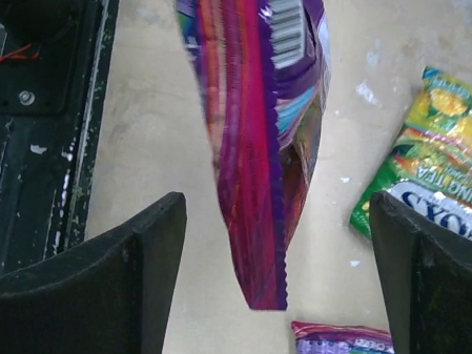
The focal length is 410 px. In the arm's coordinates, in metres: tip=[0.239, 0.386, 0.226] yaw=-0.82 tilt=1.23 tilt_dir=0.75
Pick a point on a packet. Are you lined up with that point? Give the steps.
Packet: pixel (466, 158)
Going straight down, the gripper lands at: (277, 199)
Gap right in the image ≈ 0.152 m
Gap up in the image ≈ 0.072 m
Image right, in the arm's axes = (cos(yaw), sin(yaw)) = (cos(-0.82), sin(-0.82)) = (0.682, -0.731)
Image up, in the arm's axes = (-sin(yaw), cos(yaw)) = (0.731, 0.682)
Move = gap right × image right + gap up × image up = 0.152 × (0.682, -0.731) + 0.072 × (0.731, 0.682) = (0.156, -0.062) m
Goal = tip + move = (0.239, 0.386) + (0.156, -0.062) = (0.395, 0.324) m
Length of the move = √(0.156² + (-0.062)²) = 0.168 m
Lined up (within 0.02 m)? 0.168 ≥ 0.02, so no
